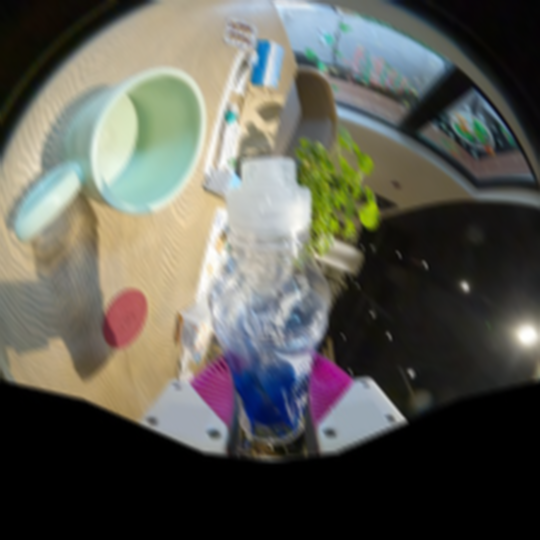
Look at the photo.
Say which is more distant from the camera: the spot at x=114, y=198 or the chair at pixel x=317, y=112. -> chair at pixel x=317, y=112
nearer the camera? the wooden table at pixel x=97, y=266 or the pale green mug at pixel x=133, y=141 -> pale green mug
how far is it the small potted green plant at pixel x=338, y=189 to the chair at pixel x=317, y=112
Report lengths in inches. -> 47.3
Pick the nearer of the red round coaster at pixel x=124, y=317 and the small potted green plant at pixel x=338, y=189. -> red round coaster
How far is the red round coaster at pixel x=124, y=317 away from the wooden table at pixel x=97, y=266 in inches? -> 3.6
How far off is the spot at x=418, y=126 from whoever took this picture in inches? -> 39.2
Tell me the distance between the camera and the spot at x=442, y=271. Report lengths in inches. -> 92.1
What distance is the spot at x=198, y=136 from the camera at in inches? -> 5.3
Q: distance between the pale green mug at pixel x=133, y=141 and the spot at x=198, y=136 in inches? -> 2.7
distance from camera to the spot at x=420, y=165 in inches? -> 56.1
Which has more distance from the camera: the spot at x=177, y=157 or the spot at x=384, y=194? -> spot at x=384, y=194
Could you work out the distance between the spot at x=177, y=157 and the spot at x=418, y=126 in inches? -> 70.4
